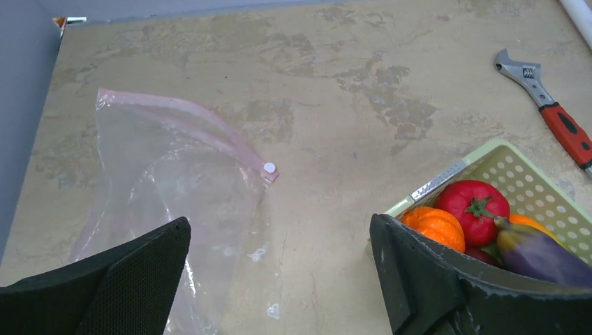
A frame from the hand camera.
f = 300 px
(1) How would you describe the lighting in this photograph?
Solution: The lighting is fairly soft and even, and the scene is clearly visible.
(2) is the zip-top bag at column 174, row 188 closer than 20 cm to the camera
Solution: no
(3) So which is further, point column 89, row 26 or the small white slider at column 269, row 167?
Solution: point column 89, row 26
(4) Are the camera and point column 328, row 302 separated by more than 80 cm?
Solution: no
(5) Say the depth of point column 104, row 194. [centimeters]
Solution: 41.1 cm
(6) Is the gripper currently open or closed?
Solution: The gripper is open, with a wide gap between its two fingers.
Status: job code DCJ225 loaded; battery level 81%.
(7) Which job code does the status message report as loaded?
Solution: DCJ225
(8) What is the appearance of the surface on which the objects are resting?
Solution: A beige, worn-looking surface with darker patches
